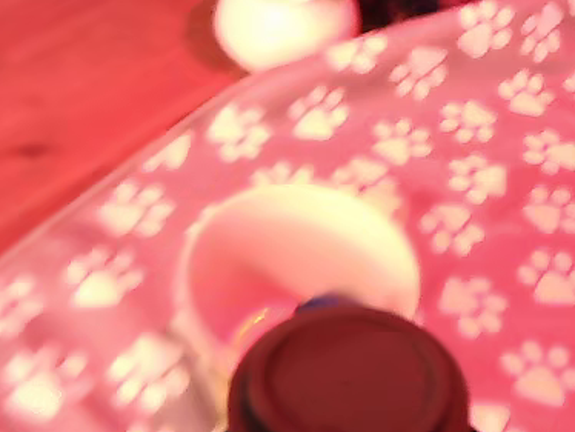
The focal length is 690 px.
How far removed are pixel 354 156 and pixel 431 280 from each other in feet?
0.28

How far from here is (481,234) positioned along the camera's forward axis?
1.134 feet

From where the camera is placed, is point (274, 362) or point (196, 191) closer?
point (274, 362)

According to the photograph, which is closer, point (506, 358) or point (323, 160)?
point (506, 358)

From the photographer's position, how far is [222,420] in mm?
279

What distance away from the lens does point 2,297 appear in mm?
312

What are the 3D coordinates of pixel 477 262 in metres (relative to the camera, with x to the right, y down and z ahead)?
(0.093, 0.023, 0.336)

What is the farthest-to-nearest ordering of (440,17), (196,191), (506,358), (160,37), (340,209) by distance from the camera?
(160,37) → (440,17) → (196,191) → (506,358) → (340,209)

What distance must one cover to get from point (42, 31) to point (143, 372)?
241 mm

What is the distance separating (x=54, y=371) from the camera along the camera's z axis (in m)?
0.29

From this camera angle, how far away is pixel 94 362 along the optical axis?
29.5 centimetres

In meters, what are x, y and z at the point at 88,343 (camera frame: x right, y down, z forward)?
(-0.085, 0.055, 0.299)

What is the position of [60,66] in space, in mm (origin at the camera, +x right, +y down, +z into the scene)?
(-130, -85, 414)

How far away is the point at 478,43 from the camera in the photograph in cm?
39.3

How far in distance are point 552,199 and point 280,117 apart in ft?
0.50

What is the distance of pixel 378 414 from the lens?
9.6 cm

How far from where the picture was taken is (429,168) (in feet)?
1.22

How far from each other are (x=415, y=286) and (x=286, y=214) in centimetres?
5.9

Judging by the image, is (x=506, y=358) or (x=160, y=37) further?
(x=160, y=37)

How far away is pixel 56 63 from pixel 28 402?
0.21m

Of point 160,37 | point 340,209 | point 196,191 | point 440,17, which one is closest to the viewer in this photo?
point 340,209

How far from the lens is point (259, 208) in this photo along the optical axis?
260mm

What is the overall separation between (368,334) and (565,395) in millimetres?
222
